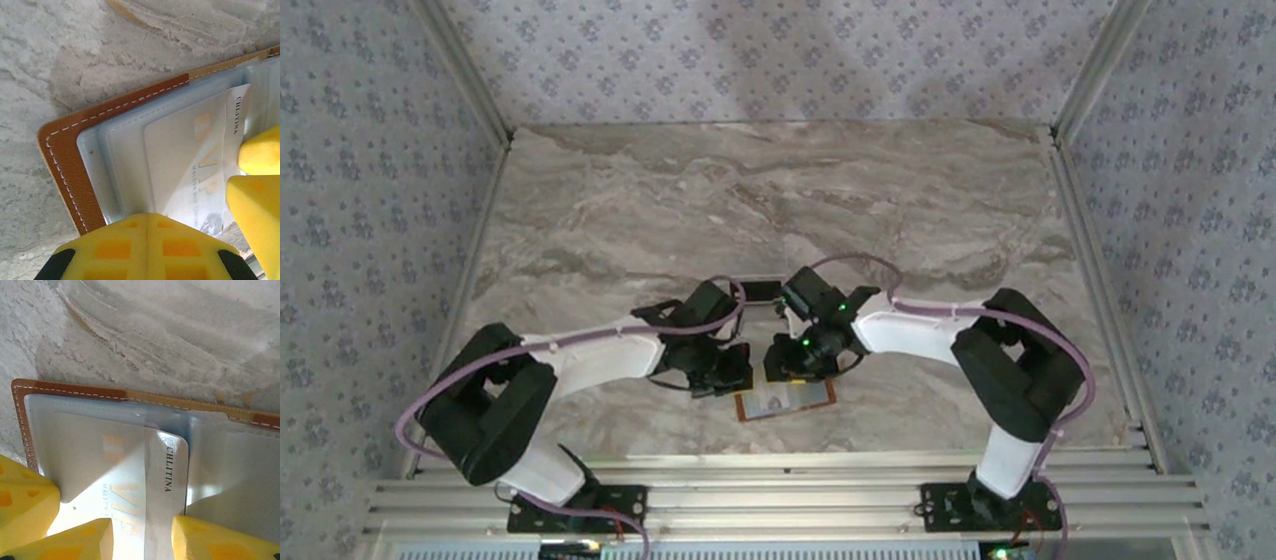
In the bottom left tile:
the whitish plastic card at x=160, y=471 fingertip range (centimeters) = 2.4
